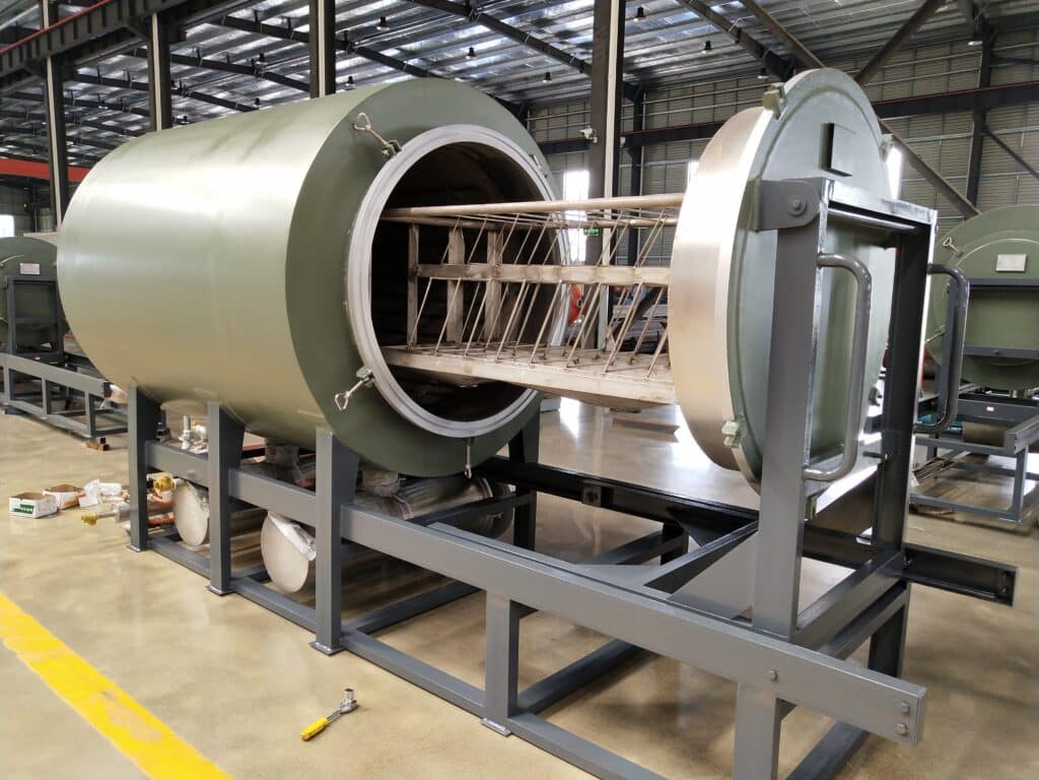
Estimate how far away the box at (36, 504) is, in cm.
518.1
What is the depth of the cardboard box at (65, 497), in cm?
536.0
